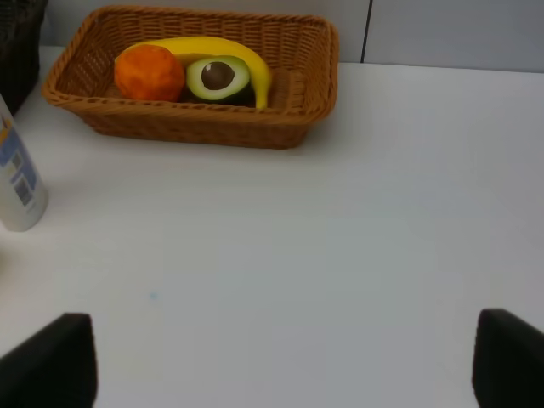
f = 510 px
What's the camera depth reading for the tan basket at [196, 127]? No need to be exact.
Answer:
around 53 centimeters
Tell me the distance from the viewpoint to the white bottle at [17, 182]. No need to be exact.
Answer:
around 45 centimeters
depth from camera for the dark basket at [17, 51]
No need to be exact.
Answer:
around 56 centimeters
If you measured straight from the point at [376, 77] to the dark basket at [17, 51] with a ruler, what would you get? No need to be exact.
Answer:
around 42 centimeters
Need depth of the point at [376, 77] from the camera. No need to be exact.
Answer:
around 66 centimeters
The point at [436, 328] is how far from the camera? No need to be exact.
Answer:
around 42 centimeters
Find the real distance, not the image one, between the white bottle at [17, 182] and the tan basket at [196, 127]. No need to be exact.
Answer:
around 18 centimeters
